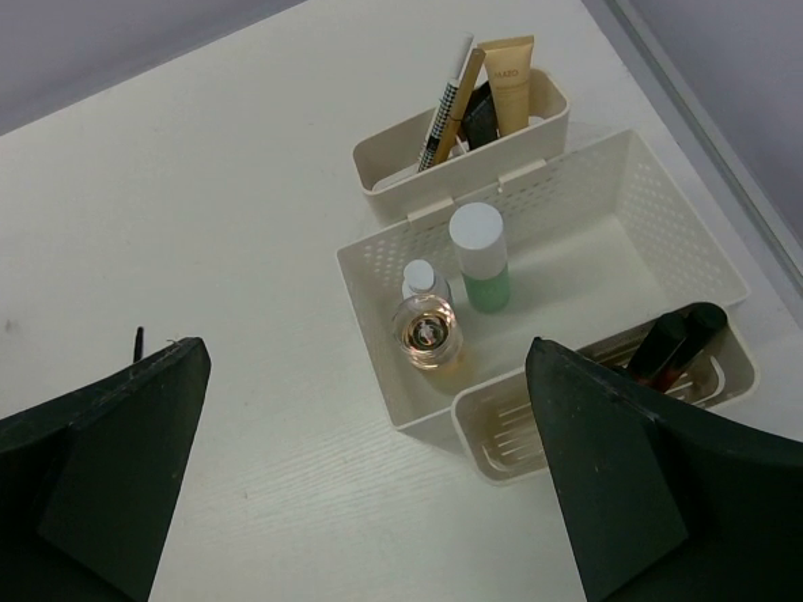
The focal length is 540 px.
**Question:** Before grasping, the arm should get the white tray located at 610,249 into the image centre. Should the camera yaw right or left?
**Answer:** right

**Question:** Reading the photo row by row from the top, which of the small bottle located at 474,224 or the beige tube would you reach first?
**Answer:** the beige tube

